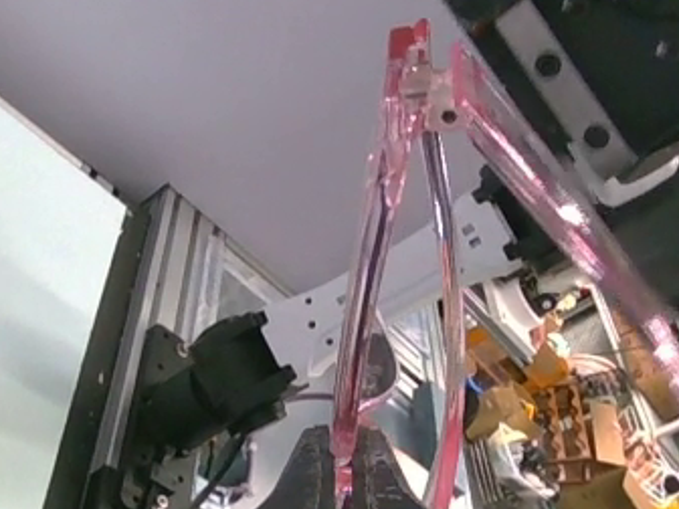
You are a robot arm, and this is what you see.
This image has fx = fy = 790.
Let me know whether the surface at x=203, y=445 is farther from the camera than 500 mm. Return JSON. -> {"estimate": true}
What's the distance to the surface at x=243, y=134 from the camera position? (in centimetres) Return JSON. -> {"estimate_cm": 86.0}
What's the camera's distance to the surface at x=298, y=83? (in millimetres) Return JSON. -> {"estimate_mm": 823}
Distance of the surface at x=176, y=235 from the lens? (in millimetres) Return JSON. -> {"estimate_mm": 863}
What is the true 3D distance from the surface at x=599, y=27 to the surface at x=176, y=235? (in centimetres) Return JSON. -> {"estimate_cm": 71.9}
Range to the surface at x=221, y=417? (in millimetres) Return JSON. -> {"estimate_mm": 617}
